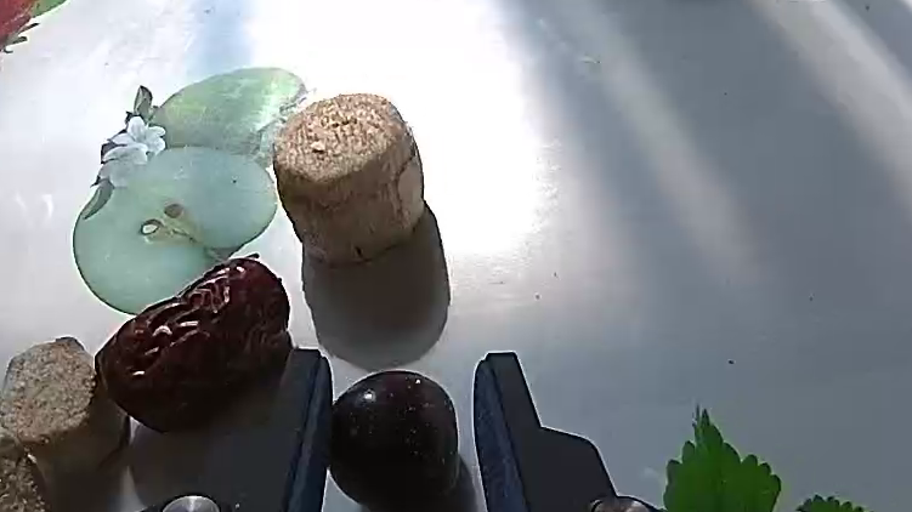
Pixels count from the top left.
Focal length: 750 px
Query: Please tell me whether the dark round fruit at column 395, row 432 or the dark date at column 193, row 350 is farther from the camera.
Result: The dark date.
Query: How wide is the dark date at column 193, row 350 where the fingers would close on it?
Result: 2.4 centimetres.
